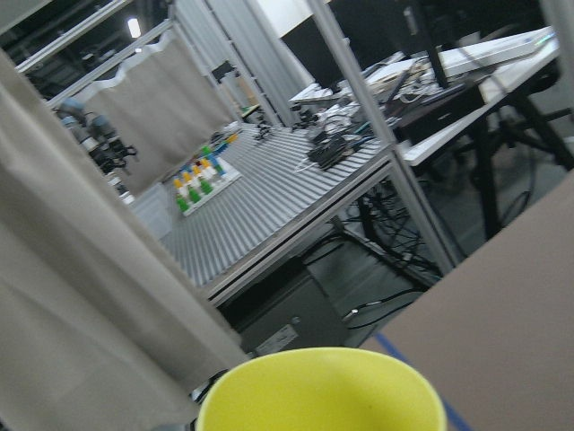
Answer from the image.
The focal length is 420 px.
**Question:** Find the distance between pixel 508,360 and the camera. Reply in plain English.
**Answer:** Judging by eye, pixel 508,360 is 411 mm from the camera.

**Question:** Find the distance between pixel 478,86 and the camera. Reply in plain English.
**Answer:** Judging by eye, pixel 478,86 is 1027 mm from the camera.

**Question:** Find the distance between pixel 540,229 and the camera. Reply in plain English.
**Answer:** Judging by eye, pixel 540,229 is 518 mm from the camera.

**Question:** Find the distance between pixel 512,351 and the camera. Reply in plain English.
**Answer:** Judging by eye, pixel 512,351 is 416 mm from the camera.

**Question:** Find the distance between pixel 226,391 and the camera. Reply in plain English.
**Answer:** Judging by eye, pixel 226,391 is 146 mm from the camera.

**Question:** Find the distance between pixel 324,35 and the camera. Reply in plain English.
**Answer:** Judging by eye, pixel 324,35 is 932 mm from the camera.

**Question:** How far does the camera sit from pixel 5,149? Reply in plain English.
**Answer:** The distance from the camera to pixel 5,149 is 621 mm.

**Question:** Compute the norm of the vector from pixel 324,35 to pixel 226,391. Reply in plain English.
**Answer:** Pixel 324,35 and pixel 226,391 sit about 921 mm from each other.

